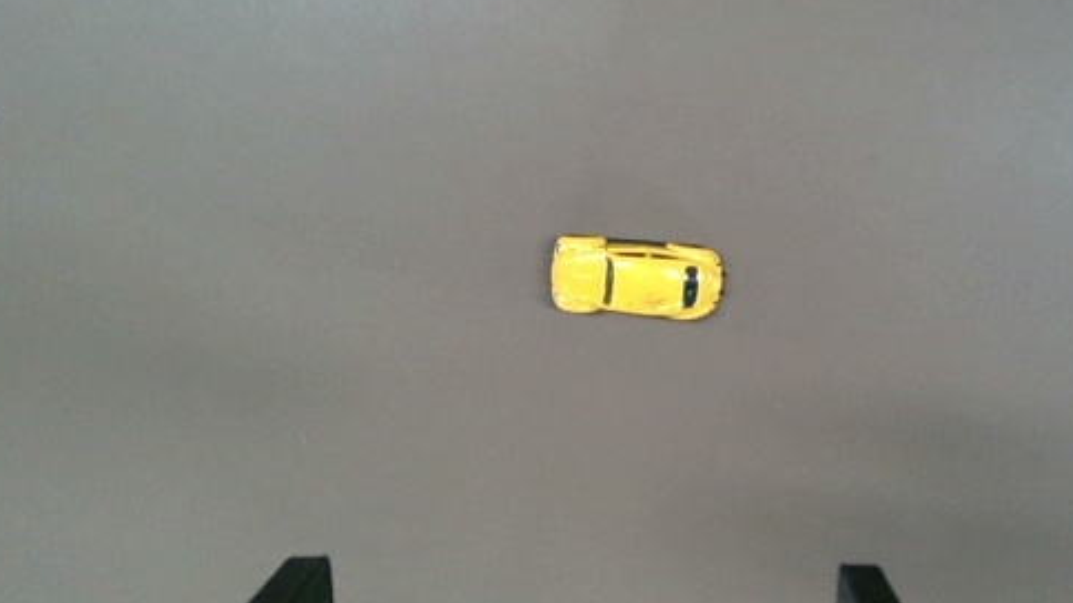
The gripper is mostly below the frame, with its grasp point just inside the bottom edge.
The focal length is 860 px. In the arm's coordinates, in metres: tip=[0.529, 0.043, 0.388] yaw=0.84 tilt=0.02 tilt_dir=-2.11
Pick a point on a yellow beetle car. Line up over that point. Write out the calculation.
Yellow beetle car: pixel (650, 278)
Spot straight below the gripper: (638, 296)
Gap right in the image ≈ 0.007 m
Gap up in the image ≈ 0.012 m
Image right, in the arm's axes = (cos(yaw), sin(yaw)) = (cos(0.84), sin(0.84)) = (0.667, 0.745)
Image up, in the arm's axes = (-sin(yaw), cos(yaw)) = (-0.745, 0.667)
Move = gap right · image right + gap up · image up = 0.007 · (0.667, 0.745) + 0.012 · (-0.745, 0.667) = (-0.004, 0.013) m
Goal = tip + move = (0.529, 0.043) + (-0.004, 0.013) = (0.525, 0.056) m
Length of the move = √((-0.004)² + 0.013²) = 0.014 m
Lined up before the move (within 0.02 m)? 0.014 < 0.02, so yes
